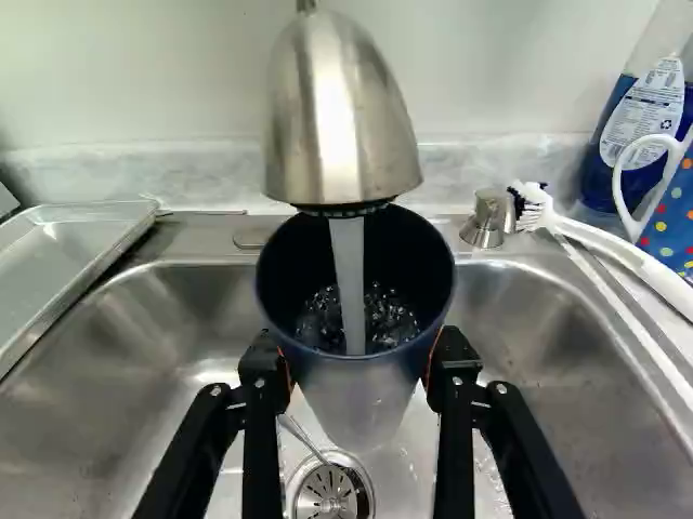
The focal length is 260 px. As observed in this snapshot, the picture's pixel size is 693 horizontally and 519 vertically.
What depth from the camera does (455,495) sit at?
80 mm

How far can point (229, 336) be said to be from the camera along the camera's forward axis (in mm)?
384

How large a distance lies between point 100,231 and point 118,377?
0.212m

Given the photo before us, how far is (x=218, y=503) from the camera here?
0.301 m

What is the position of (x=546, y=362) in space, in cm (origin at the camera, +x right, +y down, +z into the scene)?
(21.5, 10.7, 29.0)

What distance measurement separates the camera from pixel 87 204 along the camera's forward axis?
38.3cm

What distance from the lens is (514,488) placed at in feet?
0.307

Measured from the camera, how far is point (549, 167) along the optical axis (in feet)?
1.180

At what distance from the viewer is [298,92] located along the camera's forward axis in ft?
0.246

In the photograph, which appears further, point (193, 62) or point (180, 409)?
point (180, 409)

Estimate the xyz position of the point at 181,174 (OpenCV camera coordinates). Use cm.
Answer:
(-25.4, -13.7, 37.4)

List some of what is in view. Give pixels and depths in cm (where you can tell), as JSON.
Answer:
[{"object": "tray", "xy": [80, 254]}, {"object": "sink", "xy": [108, 377], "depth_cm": 27.9}, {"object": "running faucet", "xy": [337, 120], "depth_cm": 7.2}]

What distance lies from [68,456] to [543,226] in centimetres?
57.0

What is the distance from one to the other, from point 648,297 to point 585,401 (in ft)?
0.412

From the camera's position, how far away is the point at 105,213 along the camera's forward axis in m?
0.377

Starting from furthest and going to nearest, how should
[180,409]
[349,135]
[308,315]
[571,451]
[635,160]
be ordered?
1. [180,409]
2. [635,160]
3. [571,451]
4. [308,315]
5. [349,135]

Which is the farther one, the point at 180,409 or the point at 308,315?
the point at 180,409

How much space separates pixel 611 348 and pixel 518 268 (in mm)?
108
